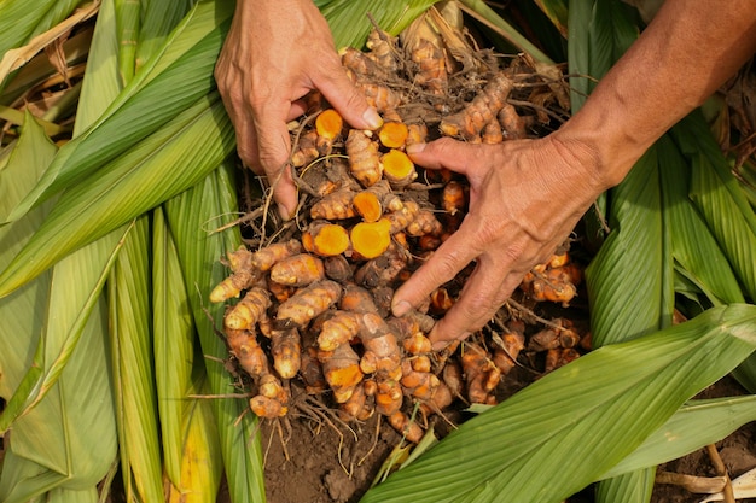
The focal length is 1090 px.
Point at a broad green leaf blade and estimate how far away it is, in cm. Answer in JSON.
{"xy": [172, 343], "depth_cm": 99.1}
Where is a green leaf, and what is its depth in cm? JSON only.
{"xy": [629, 262], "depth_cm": 98.0}
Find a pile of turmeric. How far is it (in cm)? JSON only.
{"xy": [379, 244], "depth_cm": 89.0}
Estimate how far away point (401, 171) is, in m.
0.926
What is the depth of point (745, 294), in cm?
100.3
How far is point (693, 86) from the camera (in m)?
0.857
